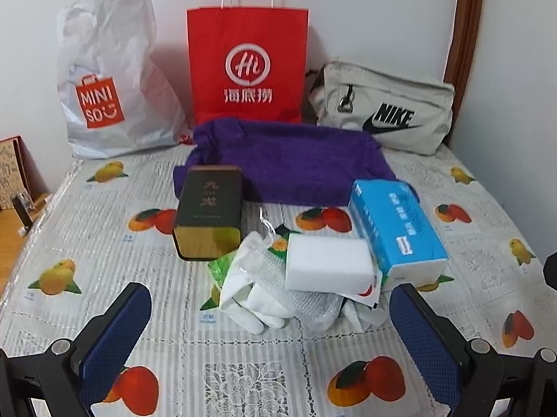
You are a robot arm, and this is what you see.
Is the white sponge block at (328, 265) narrow enough to go between the gripper's fingers at their full opening of 4 inches? Write 1 for yes and 0 for no.
1
The red paper bag at (247, 63) is fixed in place; which horizontal direction should the white plastic bag at (109, 77) be shifted to reach it?
right
Which vertical direction in the frame gets the grey pouch at (383, 105) over to the dark tin at (209, 211)?
down
To get to the white plastic bag at (109, 77), what vertical direction in the photo does the purple towel at (290, 165) need to move in?
up
Going by the picture alone, is the white sponge block at (328, 265) up or down from the grey pouch at (383, 105)? One word.
down
